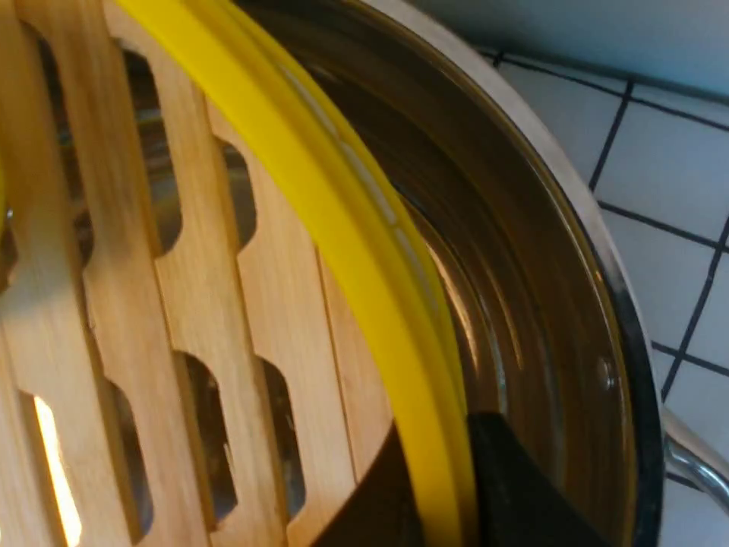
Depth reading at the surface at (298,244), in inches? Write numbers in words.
Four inches.

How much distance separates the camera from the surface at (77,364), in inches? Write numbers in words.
Five inches.

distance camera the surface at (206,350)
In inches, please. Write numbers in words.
Five inches.

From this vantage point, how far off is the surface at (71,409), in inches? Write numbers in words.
Five inches.

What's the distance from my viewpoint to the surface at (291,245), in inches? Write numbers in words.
Four inches.

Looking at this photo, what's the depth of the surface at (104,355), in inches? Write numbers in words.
Five inches.

